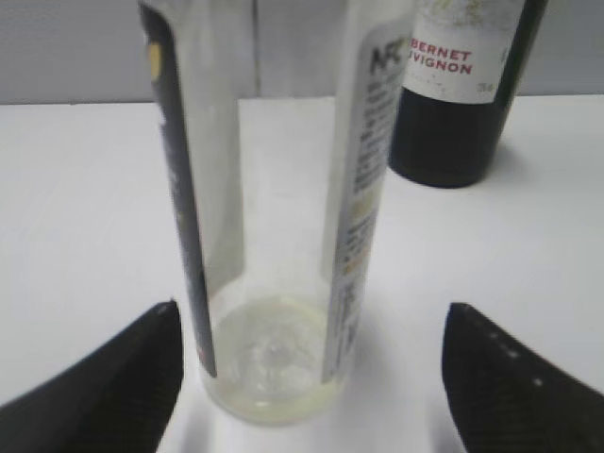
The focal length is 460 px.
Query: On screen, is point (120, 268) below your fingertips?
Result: No.
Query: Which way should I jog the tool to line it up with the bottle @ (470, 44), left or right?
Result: Right.
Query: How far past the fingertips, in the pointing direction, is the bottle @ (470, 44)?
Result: Roughly 4.2 inches.
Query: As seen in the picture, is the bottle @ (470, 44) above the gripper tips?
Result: Yes.
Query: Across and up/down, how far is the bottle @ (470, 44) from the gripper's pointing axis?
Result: Right: 2.6 inches and up: 2.8 inches.
